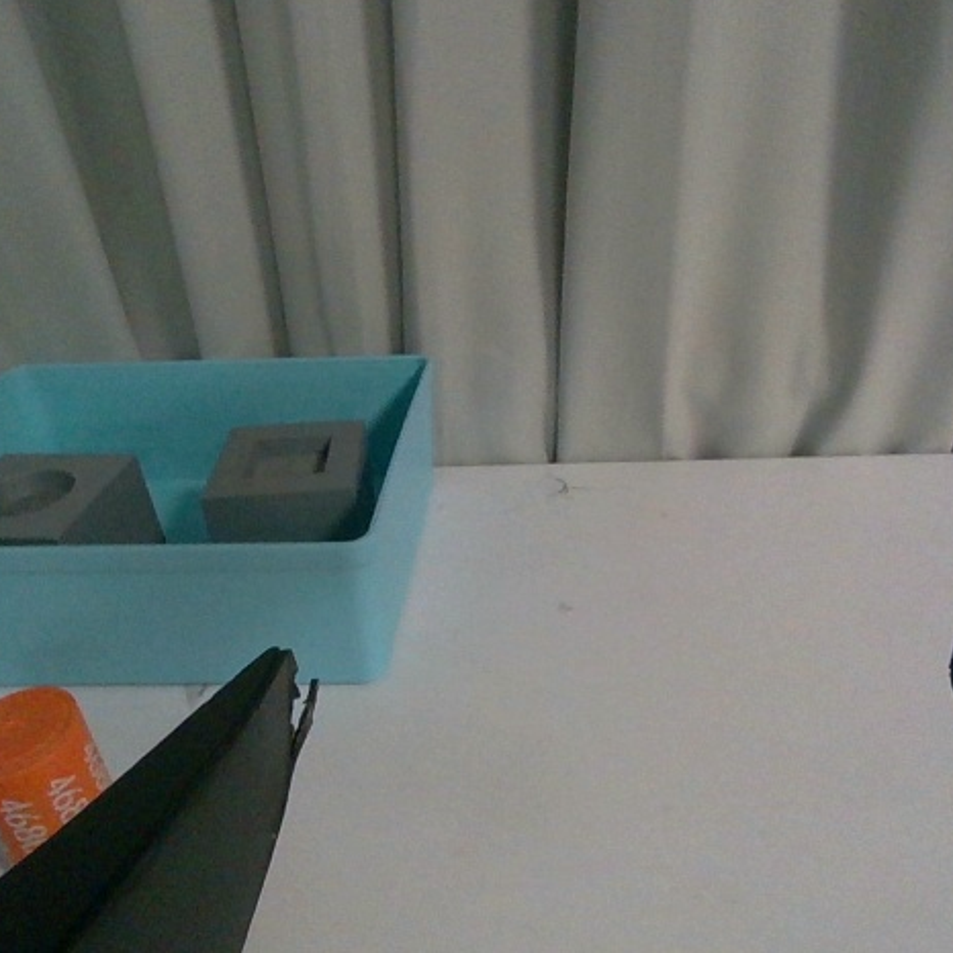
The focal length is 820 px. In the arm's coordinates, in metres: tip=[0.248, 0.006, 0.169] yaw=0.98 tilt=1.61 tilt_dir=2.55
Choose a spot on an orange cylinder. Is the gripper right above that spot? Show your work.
Orange cylinder: pixel (27, 759)
Where the gripper would land: below the picture
Error right in the picture ≈ -0.218 m
Error up in the picture ≈ 0.161 m
Picture right, in the arm's axes = (cos(yaw), sin(yaw)) = (cos(0.98), sin(0.98)) = (0.557, 0.830)
Picture up, in the arm's axes = (-sin(yaw), cos(yaw)) = (-0.830, 0.557)
Move = error right · picture right + error up · picture up = -0.218 · (0.557, 0.830) + 0.161 · (-0.830, 0.557) = (-0.255, -0.091) m
New position = tip + move = (0.248, 0.006) + (-0.255, -0.091) = (-0.007, -0.085) m
Length of the move = √((-0.255)² + (-0.091)²) = 0.271 m
Lined up (within 0.02 m)? 0.271 ≥ 0.02, so no
